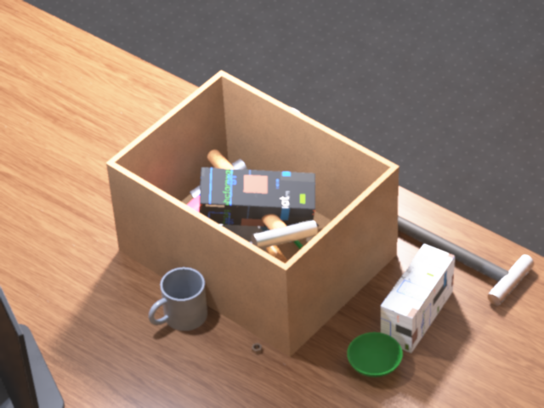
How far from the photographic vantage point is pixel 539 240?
4.450 metres

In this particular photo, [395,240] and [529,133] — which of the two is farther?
[529,133]

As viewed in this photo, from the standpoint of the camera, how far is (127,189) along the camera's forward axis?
3075 millimetres

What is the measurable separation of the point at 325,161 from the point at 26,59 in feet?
2.509

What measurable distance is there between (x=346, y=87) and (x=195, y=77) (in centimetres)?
41.7

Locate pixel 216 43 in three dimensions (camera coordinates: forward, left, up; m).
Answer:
(5.018, 0.156, 0.448)

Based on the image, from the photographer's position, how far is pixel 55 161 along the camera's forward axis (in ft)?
11.125

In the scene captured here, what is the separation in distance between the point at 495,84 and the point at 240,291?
200.8 cm

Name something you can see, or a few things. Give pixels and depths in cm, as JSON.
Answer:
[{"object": "bowl", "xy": [374, 354], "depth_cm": 303.0}]

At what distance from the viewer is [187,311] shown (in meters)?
3.052

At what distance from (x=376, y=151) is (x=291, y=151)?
1.503 meters

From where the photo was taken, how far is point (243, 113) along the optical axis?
323.9 centimetres

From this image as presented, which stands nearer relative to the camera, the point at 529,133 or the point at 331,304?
the point at 331,304

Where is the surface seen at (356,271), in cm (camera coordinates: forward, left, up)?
(309.2, -14.6, -11.7)

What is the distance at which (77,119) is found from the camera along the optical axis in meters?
3.471

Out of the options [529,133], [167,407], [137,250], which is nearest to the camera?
[167,407]

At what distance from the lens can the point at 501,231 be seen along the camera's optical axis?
4477 mm

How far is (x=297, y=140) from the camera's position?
317.4 cm
